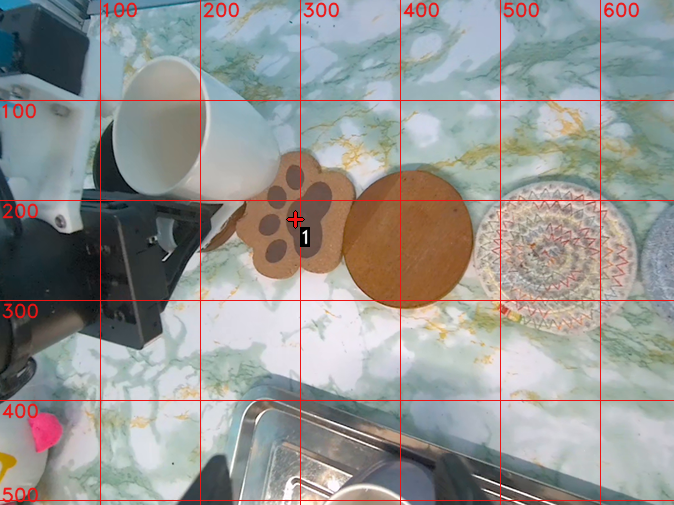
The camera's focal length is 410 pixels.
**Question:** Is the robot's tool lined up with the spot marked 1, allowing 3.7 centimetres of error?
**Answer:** no

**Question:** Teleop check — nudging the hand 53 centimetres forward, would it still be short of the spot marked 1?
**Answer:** no

